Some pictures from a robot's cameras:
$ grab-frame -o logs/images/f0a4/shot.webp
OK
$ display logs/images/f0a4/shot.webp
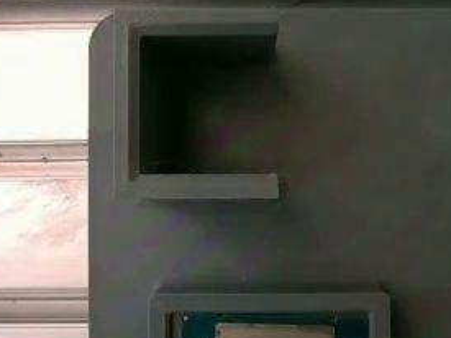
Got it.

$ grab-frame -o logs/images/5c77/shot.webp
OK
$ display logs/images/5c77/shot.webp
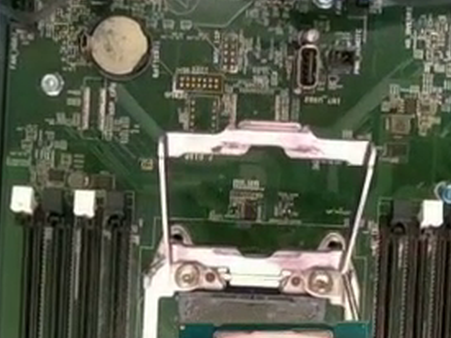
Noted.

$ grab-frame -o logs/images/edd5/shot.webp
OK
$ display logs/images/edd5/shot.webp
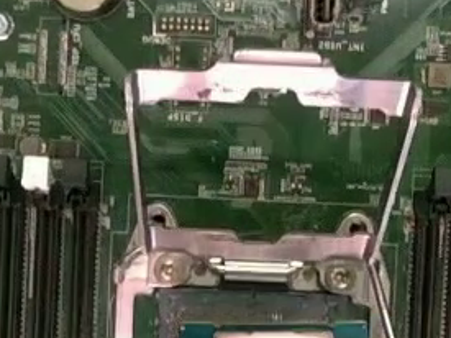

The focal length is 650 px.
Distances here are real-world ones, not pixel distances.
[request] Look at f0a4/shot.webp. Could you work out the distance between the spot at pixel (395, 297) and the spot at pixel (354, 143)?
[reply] 4.1 cm
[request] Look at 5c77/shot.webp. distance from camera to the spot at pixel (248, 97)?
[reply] 23.1 cm
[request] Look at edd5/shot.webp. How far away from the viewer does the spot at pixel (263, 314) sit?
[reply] 15.8 cm
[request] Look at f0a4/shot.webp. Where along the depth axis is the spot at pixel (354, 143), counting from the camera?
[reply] 16.8 cm
